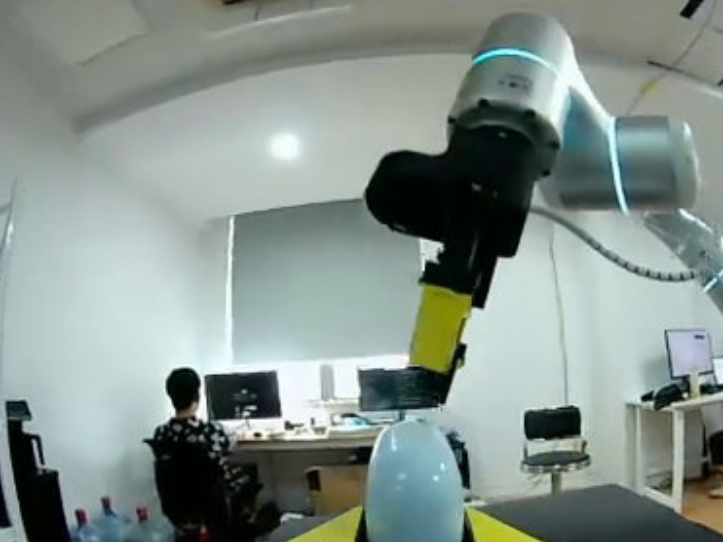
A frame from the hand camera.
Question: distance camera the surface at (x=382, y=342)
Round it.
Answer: 2.9 m

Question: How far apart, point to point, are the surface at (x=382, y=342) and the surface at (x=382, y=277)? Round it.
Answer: 0.5 m

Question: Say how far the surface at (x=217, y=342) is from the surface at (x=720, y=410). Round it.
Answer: 4.1 m

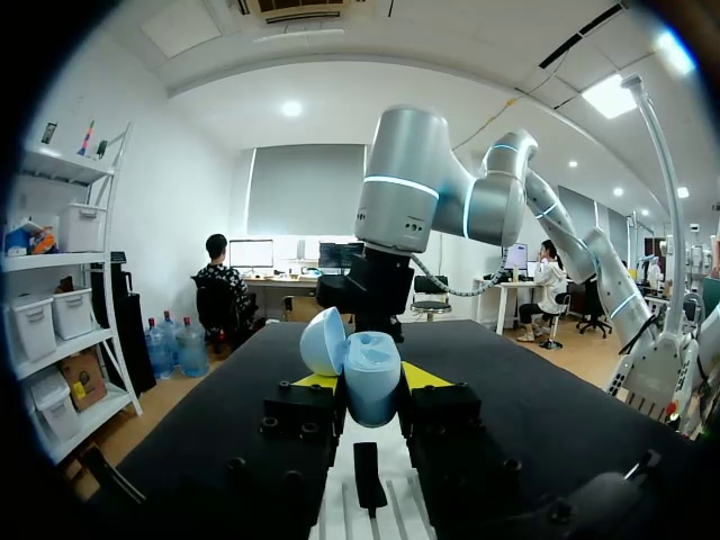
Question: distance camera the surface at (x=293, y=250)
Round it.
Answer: 2.7 m

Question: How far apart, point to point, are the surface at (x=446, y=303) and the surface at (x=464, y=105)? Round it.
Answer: 1.9 m

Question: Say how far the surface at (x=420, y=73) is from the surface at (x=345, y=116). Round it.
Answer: 1.0 m

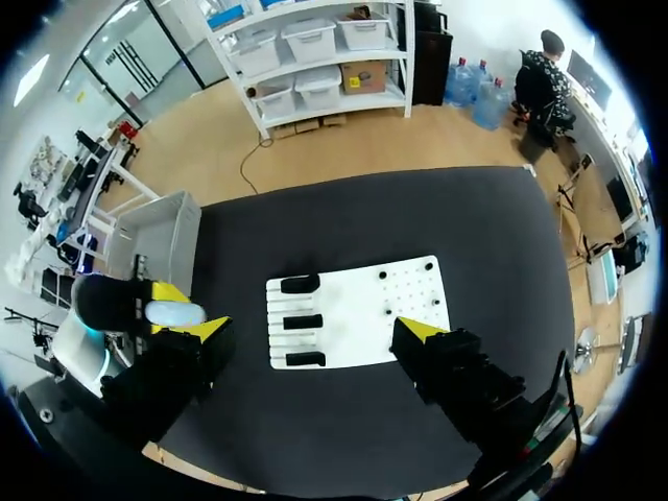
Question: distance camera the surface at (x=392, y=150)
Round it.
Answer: 1.3 m

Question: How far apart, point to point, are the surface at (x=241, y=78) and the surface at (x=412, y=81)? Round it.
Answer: 1.2 m

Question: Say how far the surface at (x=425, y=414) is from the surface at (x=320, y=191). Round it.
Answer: 0.5 m

